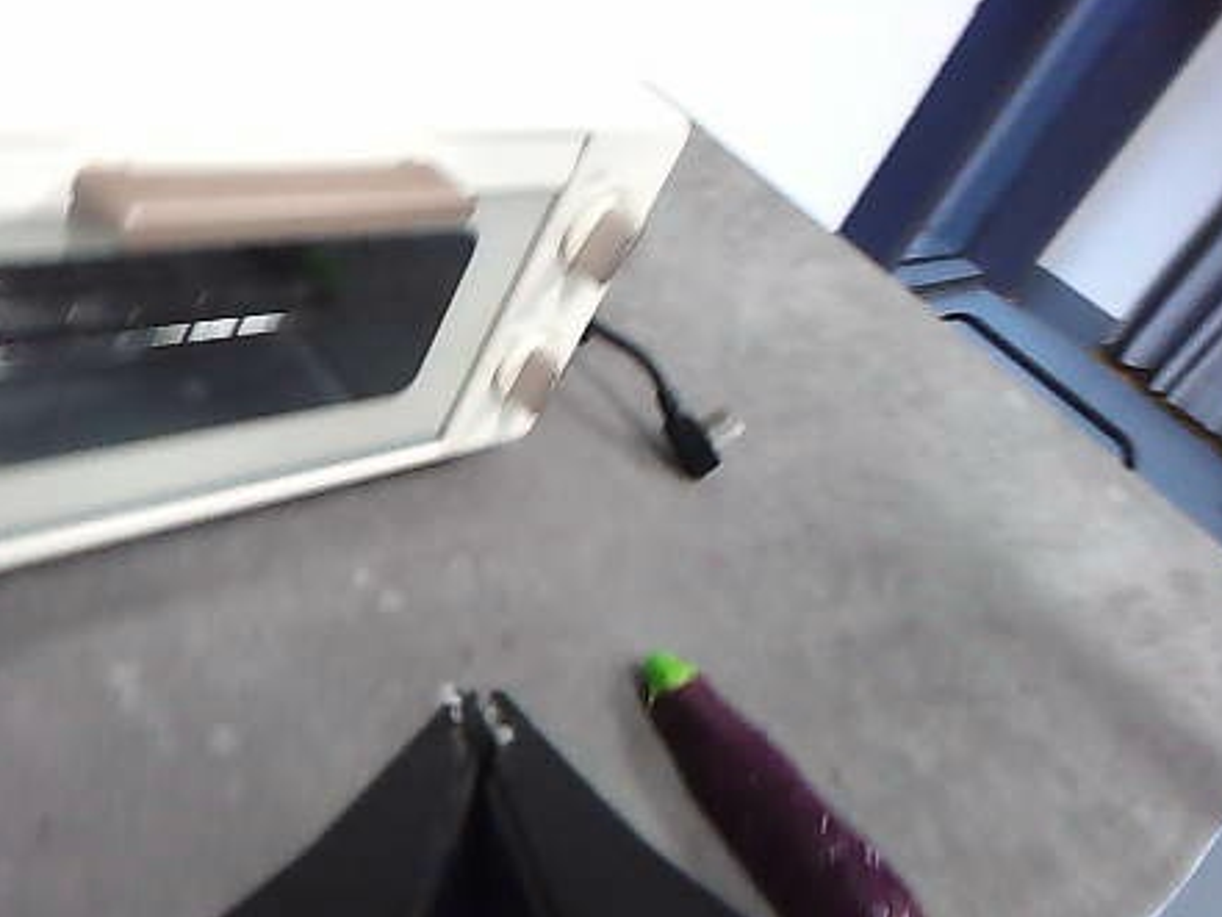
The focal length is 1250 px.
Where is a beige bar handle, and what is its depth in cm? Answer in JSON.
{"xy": [159, 209], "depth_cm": 34.8}
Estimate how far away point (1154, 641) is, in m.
0.780
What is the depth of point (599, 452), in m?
0.698
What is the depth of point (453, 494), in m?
0.621
